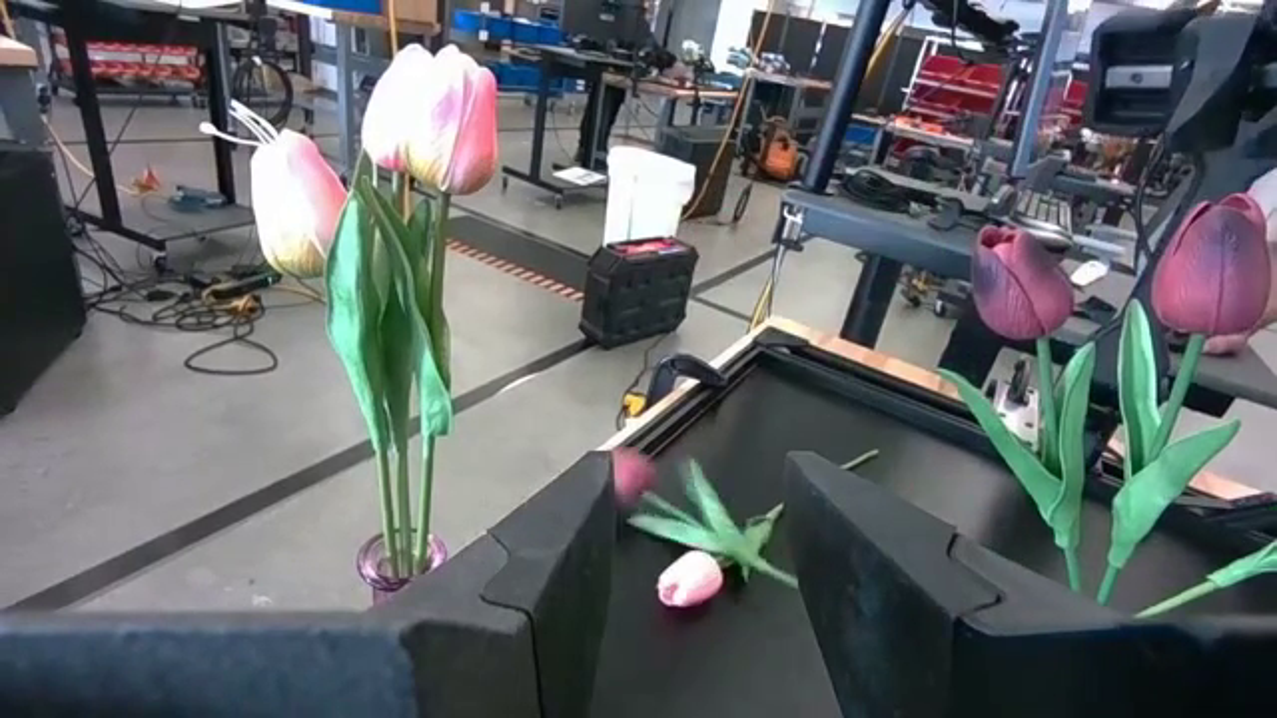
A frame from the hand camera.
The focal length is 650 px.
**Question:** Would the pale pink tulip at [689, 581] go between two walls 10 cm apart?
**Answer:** Yes.

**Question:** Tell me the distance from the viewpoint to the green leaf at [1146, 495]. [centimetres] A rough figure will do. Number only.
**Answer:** 26

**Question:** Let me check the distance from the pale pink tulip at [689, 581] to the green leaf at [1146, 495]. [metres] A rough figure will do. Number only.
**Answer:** 0.27

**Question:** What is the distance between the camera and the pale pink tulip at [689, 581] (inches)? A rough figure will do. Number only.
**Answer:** 17

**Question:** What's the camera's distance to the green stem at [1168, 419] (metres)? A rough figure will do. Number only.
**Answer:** 0.26

